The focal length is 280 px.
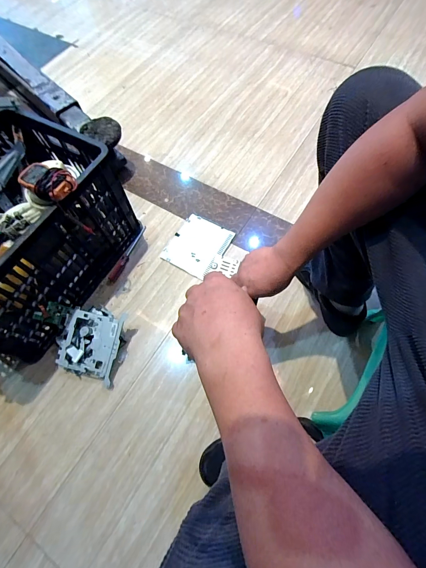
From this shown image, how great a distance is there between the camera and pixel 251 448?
0.590ft

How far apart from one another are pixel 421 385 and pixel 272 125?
0.987 meters

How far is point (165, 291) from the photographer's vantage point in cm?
77.2

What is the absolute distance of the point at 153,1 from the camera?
143.2 centimetres

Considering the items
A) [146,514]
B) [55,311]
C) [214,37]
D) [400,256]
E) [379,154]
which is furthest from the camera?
[214,37]

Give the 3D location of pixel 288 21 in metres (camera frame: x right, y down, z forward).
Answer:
(0.358, -1.248, 1.317)

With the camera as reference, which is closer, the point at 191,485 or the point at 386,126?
the point at 386,126

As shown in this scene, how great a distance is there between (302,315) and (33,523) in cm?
76.5

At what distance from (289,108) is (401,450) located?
1.147 metres

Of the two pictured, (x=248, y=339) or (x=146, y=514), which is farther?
(x=146, y=514)

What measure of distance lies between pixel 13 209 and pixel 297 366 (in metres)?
0.738

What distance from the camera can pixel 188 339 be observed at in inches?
10.04

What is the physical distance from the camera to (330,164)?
17.28 inches

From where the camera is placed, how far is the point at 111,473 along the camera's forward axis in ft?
2.006

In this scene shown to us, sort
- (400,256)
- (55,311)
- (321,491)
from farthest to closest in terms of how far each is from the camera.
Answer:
(55,311)
(400,256)
(321,491)

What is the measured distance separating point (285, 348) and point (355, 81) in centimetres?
53.5

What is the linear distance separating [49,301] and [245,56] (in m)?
1.292

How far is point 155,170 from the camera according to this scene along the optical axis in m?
0.960

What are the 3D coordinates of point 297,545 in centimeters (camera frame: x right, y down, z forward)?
(4.6, 14.4, 15.2)

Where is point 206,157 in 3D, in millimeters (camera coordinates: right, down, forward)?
(-23, -442, 968)

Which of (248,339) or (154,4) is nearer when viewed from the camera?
(248,339)

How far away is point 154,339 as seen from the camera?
0.724 meters

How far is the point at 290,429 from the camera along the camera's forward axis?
0.187 meters
